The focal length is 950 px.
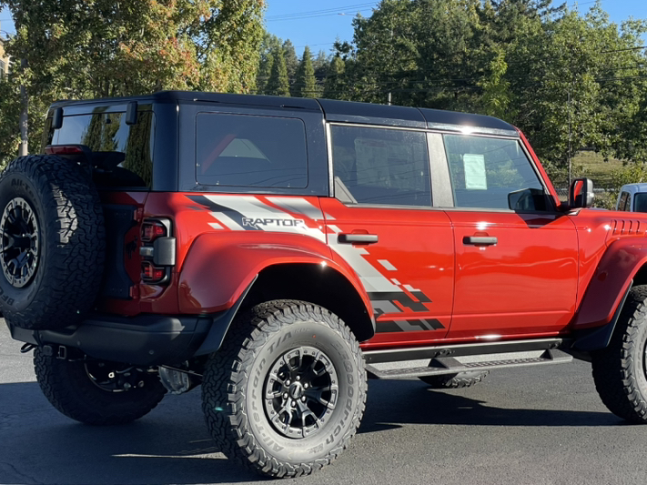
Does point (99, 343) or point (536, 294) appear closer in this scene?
point (99, 343)

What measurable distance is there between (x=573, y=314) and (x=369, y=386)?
2.10m

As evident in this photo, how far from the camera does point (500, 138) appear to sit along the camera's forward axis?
6355 mm

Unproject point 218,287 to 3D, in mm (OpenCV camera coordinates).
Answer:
(-529, 231, 4843)

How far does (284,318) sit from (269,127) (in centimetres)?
109

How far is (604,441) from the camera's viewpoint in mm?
5986

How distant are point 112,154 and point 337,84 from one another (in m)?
69.2

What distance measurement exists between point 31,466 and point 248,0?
2058 cm

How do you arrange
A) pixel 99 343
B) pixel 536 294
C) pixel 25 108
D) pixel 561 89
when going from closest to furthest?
pixel 99 343
pixel 536 294
pixel 25 108
pixel 561 89

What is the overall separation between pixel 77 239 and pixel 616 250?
12.0ft

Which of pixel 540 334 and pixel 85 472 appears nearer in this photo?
pixel 85 472

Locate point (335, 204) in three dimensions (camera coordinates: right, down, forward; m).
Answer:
(0.07, -0.22, 5.45)

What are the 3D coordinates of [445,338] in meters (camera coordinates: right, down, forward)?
(0.77, 0.61, 5.97)

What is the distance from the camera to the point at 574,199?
6401 mm

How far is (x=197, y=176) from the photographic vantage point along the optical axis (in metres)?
5.06

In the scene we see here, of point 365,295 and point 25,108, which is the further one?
point 25,108

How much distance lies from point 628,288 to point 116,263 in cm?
349

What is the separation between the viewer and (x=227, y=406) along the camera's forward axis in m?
4.89

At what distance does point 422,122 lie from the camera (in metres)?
5.99

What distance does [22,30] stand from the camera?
23.2 meters

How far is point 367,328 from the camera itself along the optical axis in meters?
5.59

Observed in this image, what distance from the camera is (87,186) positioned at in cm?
509

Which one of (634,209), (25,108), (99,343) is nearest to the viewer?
(99,343)
